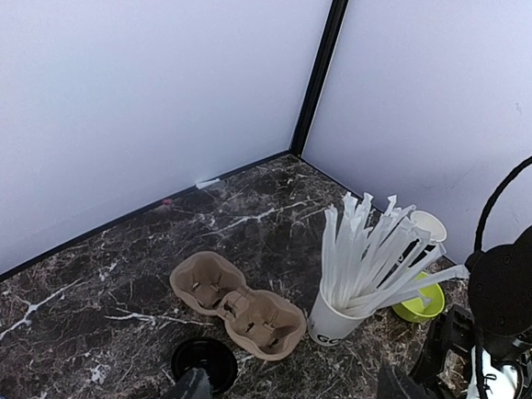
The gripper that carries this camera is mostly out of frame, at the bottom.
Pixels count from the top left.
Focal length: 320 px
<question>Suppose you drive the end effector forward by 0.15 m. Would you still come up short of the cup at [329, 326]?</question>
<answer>Yes</answer>
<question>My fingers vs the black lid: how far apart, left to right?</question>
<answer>Left by 0.117 m</answer>
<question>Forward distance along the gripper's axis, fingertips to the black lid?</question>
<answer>Roughly 0.228 m</answer>
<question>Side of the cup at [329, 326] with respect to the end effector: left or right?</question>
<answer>Right</answer>
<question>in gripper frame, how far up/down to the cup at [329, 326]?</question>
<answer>Down by 0.225 m</answer>
